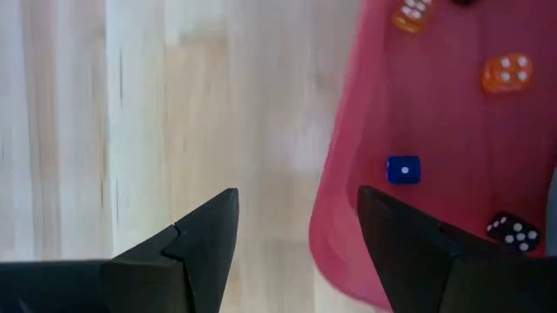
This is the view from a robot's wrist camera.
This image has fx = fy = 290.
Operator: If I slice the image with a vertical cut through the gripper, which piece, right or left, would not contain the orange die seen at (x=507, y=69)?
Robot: Left.
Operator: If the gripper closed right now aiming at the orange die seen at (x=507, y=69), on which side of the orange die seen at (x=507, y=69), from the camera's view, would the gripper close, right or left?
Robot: Left.
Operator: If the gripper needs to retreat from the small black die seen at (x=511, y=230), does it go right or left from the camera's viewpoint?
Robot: Left.
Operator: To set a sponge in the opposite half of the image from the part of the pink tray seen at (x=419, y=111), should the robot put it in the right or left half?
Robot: Left.
